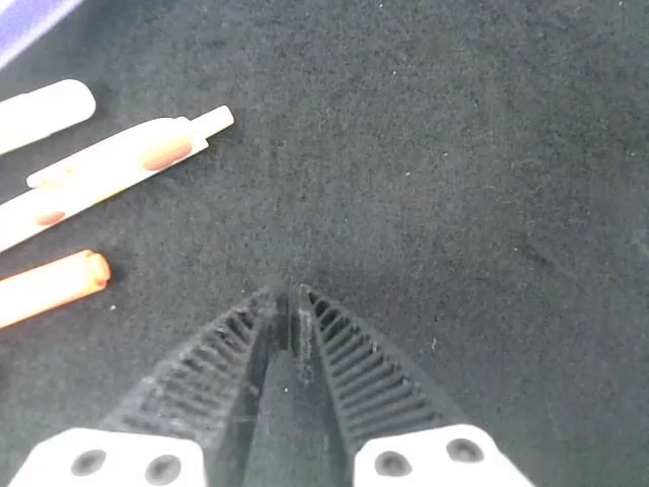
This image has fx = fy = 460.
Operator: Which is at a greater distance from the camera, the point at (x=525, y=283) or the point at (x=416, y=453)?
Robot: The point at (x=525, y=283).
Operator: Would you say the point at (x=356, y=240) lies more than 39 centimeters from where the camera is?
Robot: No.
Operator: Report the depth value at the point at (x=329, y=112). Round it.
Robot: 16 centimeters.
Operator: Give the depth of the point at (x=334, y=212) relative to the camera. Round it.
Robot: 16 centimeters.
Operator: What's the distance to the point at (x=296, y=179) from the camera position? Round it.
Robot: 16 centimeters.
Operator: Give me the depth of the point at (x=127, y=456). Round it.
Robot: 7 centimeters.
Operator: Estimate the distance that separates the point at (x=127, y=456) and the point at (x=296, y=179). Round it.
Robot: 11 centimeters.
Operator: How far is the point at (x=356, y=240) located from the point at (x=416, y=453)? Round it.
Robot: 9 centimeters.
